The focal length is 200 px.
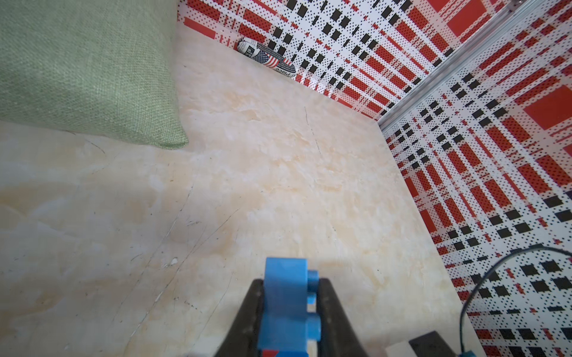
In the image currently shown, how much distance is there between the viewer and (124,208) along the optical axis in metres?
0.221

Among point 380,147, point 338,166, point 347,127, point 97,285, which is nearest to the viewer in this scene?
point 97,285

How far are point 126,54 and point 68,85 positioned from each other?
4.9 centimetres

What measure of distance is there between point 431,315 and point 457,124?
1.657 feet

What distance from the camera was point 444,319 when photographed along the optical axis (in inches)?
16.19

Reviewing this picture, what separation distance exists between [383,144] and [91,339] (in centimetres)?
75.1

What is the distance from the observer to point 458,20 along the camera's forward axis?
0.535 meters

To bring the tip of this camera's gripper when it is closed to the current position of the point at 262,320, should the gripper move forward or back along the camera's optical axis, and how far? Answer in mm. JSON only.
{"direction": "back", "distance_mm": 19}

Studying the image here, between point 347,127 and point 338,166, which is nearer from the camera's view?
point 338,166

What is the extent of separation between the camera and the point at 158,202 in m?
0.241

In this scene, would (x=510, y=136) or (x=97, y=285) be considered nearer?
(x=97, y=285)

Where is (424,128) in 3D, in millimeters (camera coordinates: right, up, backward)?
(460, 152, -680)

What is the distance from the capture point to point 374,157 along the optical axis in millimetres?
605

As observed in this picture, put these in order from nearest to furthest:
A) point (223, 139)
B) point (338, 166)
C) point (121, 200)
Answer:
point (121, 200) < point (223, 139) < point (338, 166)

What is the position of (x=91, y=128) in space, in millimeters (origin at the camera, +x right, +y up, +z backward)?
(-171, 39, -173)

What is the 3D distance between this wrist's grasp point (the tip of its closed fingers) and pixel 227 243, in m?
0.186

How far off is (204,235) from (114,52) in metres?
0.189

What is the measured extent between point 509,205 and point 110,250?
0.769 meters

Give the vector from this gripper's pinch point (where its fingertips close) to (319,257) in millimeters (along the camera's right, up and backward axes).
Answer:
(50, -73, -230)

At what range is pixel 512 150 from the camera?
49.6cm

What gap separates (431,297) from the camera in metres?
0.424

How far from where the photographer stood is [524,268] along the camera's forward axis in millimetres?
451

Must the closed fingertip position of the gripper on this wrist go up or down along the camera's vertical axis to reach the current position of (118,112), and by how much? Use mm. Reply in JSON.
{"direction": "up", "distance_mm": 100}

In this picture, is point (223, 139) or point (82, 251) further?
point (223, 139)

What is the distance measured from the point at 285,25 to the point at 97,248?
550 millimetres

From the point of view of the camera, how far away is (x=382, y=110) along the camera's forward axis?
0.753 m

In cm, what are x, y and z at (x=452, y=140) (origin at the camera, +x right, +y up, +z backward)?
(49.6, 10.1, -60.8)
